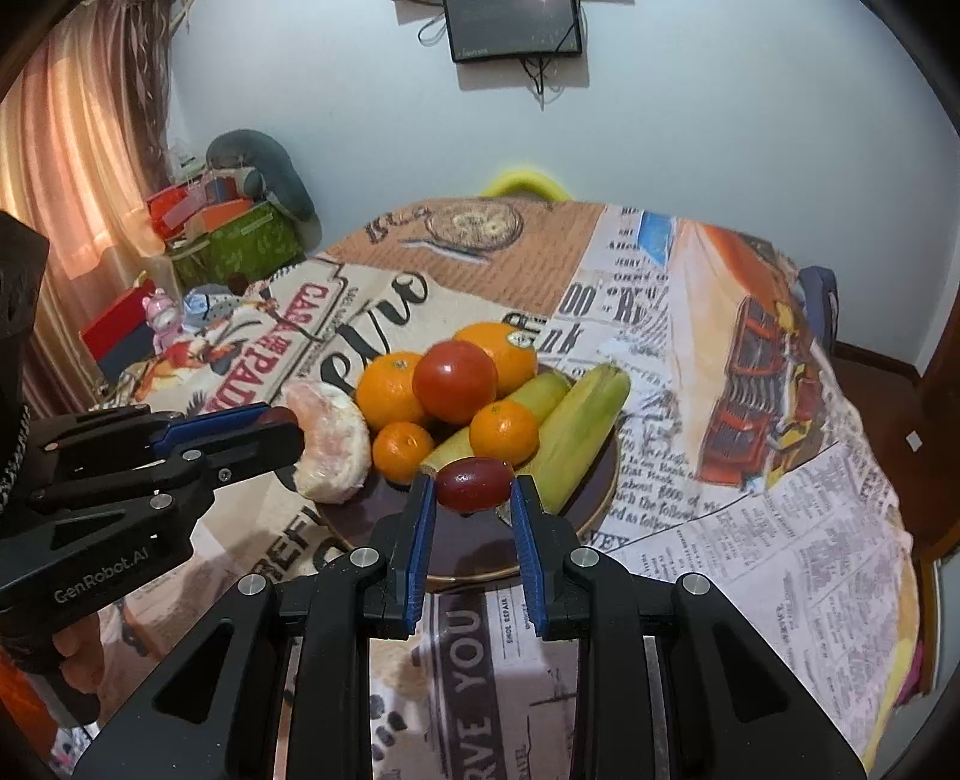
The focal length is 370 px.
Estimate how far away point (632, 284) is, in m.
0.362
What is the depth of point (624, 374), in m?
0.214
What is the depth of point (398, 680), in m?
0.136
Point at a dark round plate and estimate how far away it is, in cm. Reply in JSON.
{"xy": [474, 548], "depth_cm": 17.6}
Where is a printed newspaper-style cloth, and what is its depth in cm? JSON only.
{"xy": [751, 480], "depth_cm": 18.2}
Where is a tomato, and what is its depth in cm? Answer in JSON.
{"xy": [455, 380], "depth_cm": 19.4}
